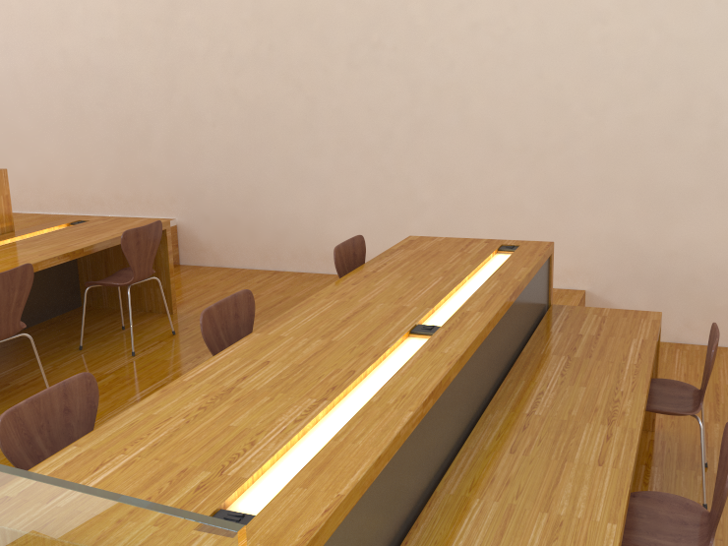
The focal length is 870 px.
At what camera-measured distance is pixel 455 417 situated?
2.81 metres

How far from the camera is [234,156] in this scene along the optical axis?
21.6ft

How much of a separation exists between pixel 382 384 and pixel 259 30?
169 inches

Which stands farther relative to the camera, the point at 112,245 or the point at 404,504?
the point at 112,245

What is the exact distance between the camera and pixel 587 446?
112 inches

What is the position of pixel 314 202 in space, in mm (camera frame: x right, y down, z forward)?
(-368, -522, 6429)

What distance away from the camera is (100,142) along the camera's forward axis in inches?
275

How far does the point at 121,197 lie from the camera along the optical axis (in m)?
7.03

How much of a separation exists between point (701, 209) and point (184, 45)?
150 inches

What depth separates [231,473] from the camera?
1990 mm

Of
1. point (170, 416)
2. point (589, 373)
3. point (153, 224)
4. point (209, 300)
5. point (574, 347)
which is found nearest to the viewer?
point (170, 416)

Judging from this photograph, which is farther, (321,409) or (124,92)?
(124,92)

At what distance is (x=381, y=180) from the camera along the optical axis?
20.4 feet

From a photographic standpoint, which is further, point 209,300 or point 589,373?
point 209,300

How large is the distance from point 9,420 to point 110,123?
16.9 ft

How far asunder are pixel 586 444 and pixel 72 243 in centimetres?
311

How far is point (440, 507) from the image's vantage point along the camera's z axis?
2.46m

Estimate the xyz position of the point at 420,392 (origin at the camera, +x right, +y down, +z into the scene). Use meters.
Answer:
(0.16, 0.34, 2.47)

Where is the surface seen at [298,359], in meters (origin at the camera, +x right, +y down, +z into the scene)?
(-0.21, 0.28, 2.77)

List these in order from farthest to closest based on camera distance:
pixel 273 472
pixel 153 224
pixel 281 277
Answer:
1. pixel 281 277
2. pixel 153 224
3. pixel 273 472

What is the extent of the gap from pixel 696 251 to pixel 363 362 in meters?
3.55

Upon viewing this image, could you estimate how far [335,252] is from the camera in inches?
158

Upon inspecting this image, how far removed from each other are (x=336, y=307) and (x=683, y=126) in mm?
3101
